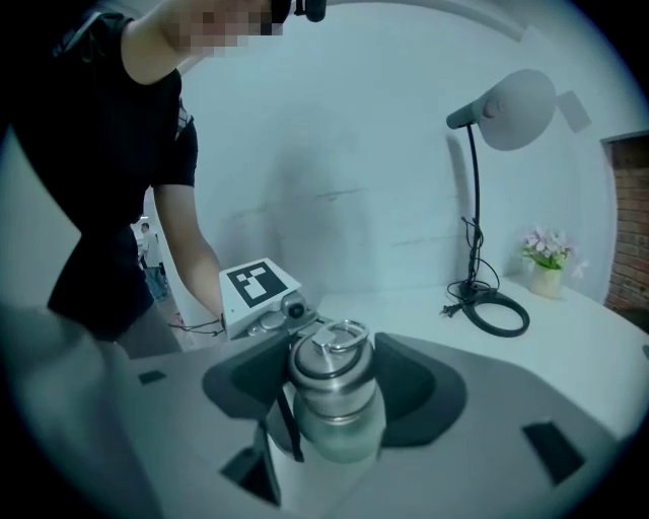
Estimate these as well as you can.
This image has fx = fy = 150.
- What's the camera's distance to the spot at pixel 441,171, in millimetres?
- Approx. 338 mm
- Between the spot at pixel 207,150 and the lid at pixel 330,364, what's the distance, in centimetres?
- Approx. 78.3 cm
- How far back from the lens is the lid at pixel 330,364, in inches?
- Approx. 2.9 in
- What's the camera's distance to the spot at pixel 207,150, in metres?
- Approx. 0.439 m
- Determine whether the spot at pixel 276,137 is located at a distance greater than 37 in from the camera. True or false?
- False
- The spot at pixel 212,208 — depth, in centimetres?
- Approx. 48.2 cm
